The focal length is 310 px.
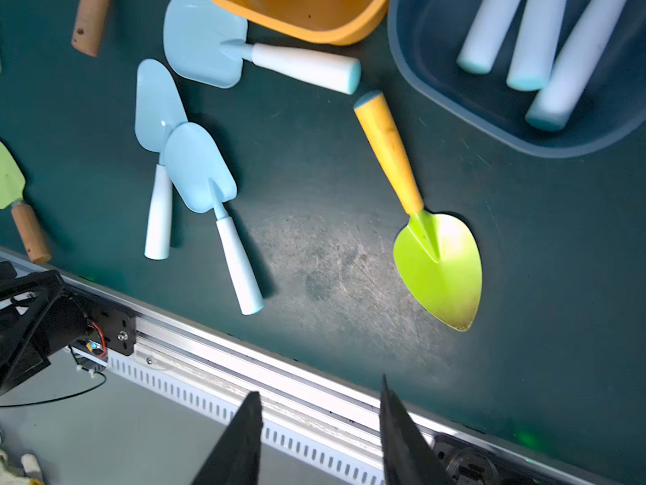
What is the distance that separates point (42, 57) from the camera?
0.355 metres

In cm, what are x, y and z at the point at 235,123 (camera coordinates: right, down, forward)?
(-9.0, -11.3, 31.1)

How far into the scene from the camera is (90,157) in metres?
0.376

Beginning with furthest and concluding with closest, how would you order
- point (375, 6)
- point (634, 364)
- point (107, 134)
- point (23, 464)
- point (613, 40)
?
point (23, 464) > point (107, 134) > point (634, 364) > point (613, 40) > point (375, 6)

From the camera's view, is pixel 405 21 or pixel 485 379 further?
pixel 485 379

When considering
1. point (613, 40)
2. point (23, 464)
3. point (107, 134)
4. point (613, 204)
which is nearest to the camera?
point (613, 40)

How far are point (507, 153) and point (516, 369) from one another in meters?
0.190

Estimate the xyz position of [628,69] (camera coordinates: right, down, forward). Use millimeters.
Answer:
(207, -109, 214)

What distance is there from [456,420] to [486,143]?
0.264 m

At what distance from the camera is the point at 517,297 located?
28.6 centimetres

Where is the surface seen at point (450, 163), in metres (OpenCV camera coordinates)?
(0.110, -0.064, 0.271)

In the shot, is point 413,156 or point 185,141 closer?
point 413,156

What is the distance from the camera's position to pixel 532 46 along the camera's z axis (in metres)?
0.214

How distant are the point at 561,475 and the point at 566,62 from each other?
0.351 metres

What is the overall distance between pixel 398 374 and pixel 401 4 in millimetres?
312

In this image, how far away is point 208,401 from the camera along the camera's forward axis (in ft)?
1.408

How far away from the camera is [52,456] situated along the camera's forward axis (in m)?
0.599

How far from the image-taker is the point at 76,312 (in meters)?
0.429

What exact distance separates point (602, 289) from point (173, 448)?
1.901ft

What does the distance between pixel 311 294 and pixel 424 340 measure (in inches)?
4.93

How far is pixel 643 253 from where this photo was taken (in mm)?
252

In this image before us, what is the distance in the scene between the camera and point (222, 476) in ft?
0.220

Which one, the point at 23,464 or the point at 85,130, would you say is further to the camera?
the point at 23,464
